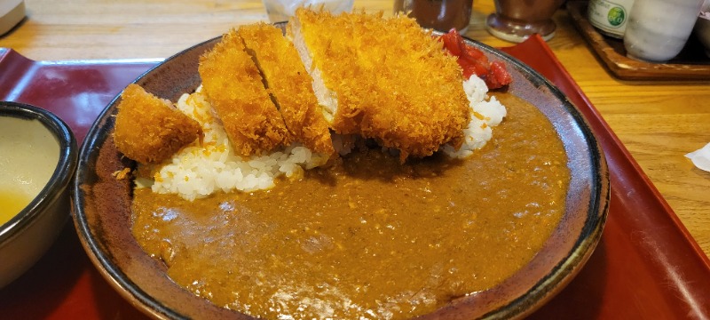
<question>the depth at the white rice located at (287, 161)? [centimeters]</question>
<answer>about 28.3cm</answer>
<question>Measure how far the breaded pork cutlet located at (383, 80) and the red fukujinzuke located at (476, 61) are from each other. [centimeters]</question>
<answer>about 8.0cm</answer>
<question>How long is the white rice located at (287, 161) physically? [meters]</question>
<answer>about 0.171m</answer>
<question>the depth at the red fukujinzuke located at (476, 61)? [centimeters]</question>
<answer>about 33.5cm</answer>
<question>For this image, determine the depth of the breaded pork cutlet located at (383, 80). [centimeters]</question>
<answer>about 27.7cm</answer>
